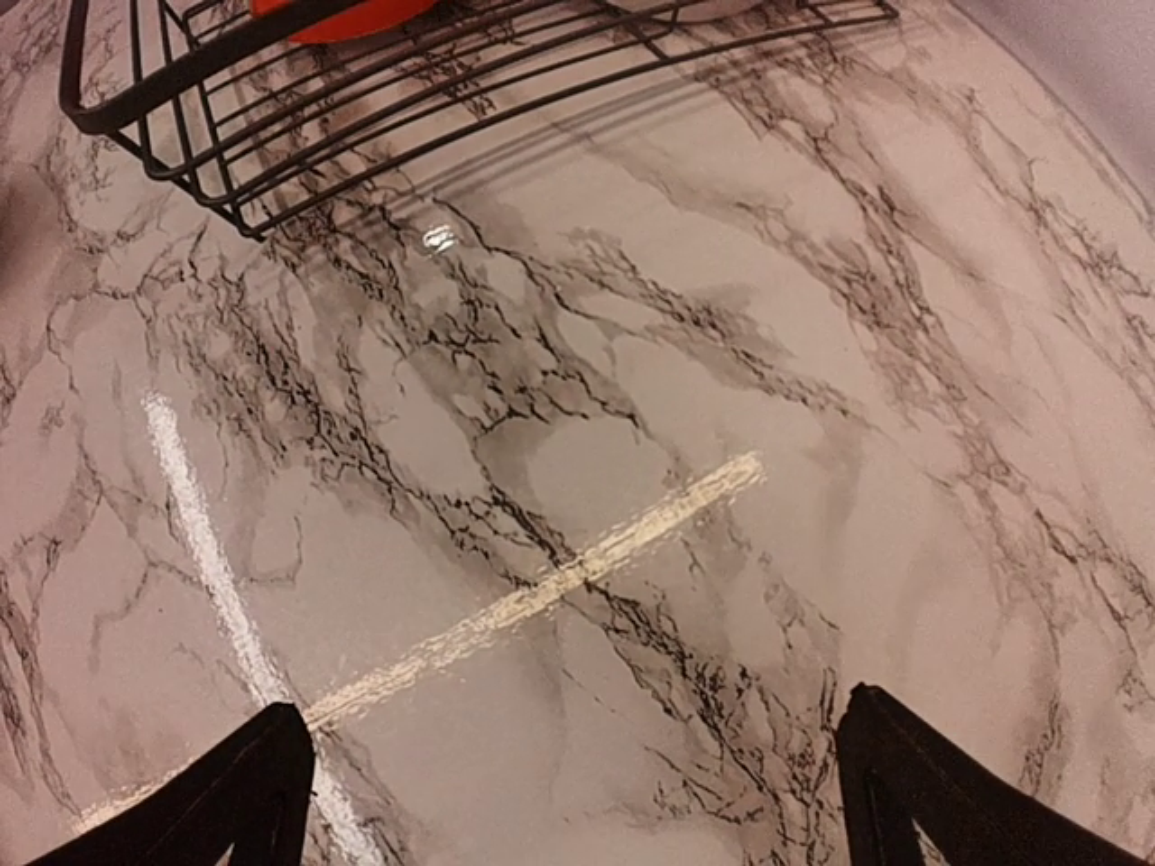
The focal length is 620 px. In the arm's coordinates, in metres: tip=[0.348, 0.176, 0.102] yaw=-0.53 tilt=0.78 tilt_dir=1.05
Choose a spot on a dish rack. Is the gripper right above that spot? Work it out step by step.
Dish rack: at (210, 127)
Going straight down, the gripper lands at: (574, 688)
Offset right in the picture ≈ -0.179 m
Offset up in the picture ≈ 0.245 m
Picture right, in the arm's axes = (cos(yaw), sin(yaw)) = (cos(-0.53), sin(-0.53)) = (0.863, -0.506)
Picture up, in the arm's axes = (-sin(yaw), cos(yaw)) = (0.506, 0.863)
Move = offset right * picture right + offset up * picture up = -0.179 * (0.863, -0.506) + 0.245 * (0.506, 0.863) = (-0.031, 0.302) m
Target = tip + move = (0.348, 0.176) + (-0.031, 0.302) = (0.317, 0.478) m
Distance to move = sqrt((-0.031)^2 + 0.302^2) = 0.304 m
Lined up (within 0.02 m)? 0.304 >= 0.02, so no
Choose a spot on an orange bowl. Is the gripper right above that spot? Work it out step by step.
Orange bowl: at (338, 31)
Going straight down, the gripper lands at: (574, 688)
Offset right in the picture ≈ -0.112 m
Offset up in the picture ≈ 0.287 m
Picture right, in the arm's axes = (cos(yaw), sin(yaw)) = (cos(-0.53), sin(-0.53)) = (0.863, -0.506)
Picture up, in the arm's axes = (-sin(yaw), cos(yaw)) = (0.506, 0.863)
Move = offset right * picture right + offset up * picture up = -0.112 * (0.863, -0.506) + 0.287 * (0.506, 0.863) = (0.049, 0.304) m
Target = tip + move = (0.348, 0.176) + (0.049, 0.304) = (0.397, 0.480) m
Distance to move = sqrt(0.049^2 + 0.304^2) = 0.308 m
Lined up (within 0.02 m)? 0.308 >= 0.02, so no
